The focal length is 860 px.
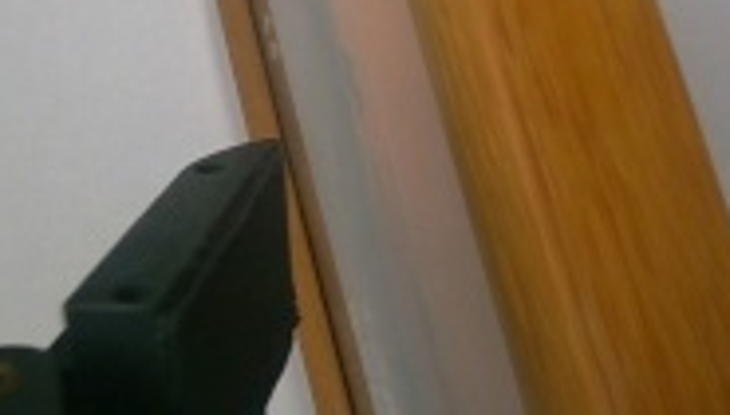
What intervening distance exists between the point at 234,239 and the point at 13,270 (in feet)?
0.470

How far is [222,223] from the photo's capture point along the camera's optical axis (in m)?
0.081

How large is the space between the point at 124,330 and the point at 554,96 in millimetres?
39

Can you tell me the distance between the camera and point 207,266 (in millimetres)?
75

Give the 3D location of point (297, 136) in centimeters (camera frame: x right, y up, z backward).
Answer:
(-1.2, 1.4, -16.9)

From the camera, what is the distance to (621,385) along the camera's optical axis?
0.069m

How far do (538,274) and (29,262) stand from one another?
0.161m

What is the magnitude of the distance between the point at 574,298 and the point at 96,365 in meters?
0.038

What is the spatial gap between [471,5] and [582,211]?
0.020 meters

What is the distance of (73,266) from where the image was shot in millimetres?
204

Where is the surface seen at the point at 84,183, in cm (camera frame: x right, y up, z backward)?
(-6.2, 0.6, -20.5)

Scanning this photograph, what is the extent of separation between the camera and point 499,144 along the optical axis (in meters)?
0.073

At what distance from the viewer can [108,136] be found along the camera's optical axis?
0.669ft

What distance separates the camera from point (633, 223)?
2.80 inches

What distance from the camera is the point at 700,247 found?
71mm

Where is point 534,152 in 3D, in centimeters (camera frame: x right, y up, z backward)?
(1.5, 0.5, -7.2)

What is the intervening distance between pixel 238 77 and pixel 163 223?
11.5cm

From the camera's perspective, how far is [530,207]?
0.072 m
